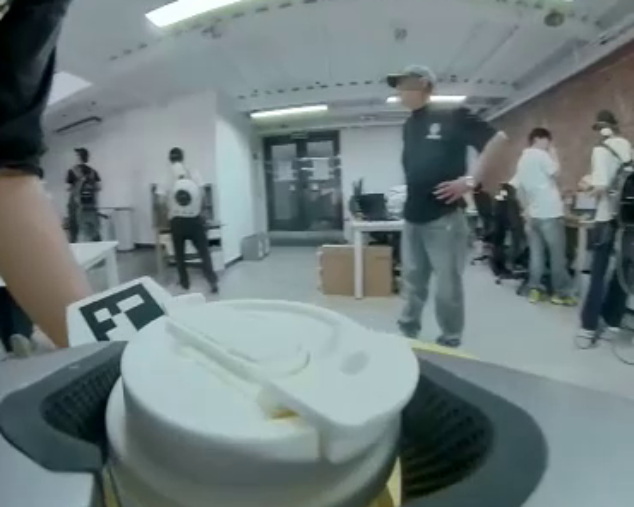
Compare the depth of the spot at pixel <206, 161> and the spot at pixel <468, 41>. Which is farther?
the spot at pixel <206, 161>
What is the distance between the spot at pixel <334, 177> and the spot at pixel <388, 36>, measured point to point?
10.2 feet
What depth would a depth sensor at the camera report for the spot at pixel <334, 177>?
17.7 feet
